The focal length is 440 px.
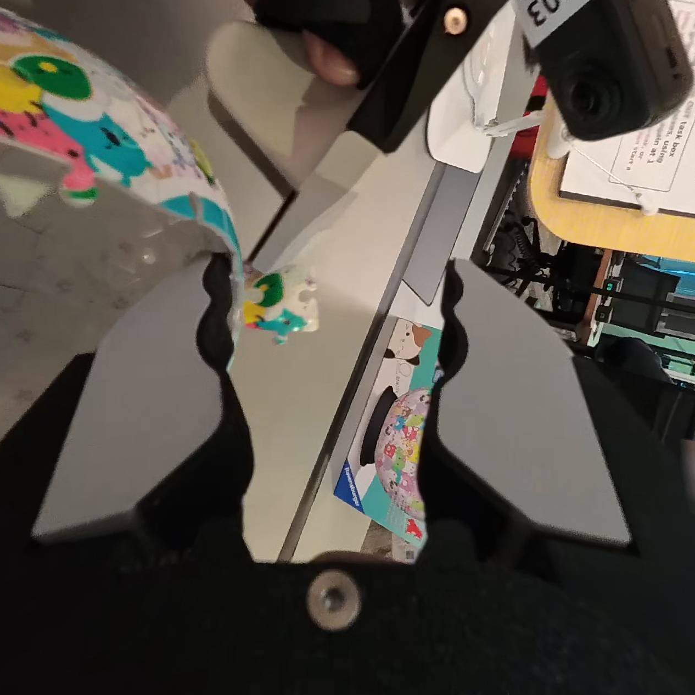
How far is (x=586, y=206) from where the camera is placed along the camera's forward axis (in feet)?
1.125

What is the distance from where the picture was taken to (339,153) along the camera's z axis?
0.401 ft

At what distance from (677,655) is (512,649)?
0.065 feet

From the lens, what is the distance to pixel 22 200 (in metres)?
0.071

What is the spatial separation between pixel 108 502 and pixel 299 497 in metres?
0.367

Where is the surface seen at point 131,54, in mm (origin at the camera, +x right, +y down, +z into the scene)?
(-96, -131, 179)

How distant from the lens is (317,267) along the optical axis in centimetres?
33.2

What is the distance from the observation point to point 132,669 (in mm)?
48

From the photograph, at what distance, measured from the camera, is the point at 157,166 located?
3.50 inches

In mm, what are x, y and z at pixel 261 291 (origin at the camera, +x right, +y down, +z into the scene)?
(-31, -21, 155)

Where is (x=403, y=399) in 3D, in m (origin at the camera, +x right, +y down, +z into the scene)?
(0.054, 0.047, 0.448)

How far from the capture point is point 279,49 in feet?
0.385

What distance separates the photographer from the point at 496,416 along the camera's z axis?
7.8 cm

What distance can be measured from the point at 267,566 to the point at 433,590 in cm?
1.9

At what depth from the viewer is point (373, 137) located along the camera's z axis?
0.121 m
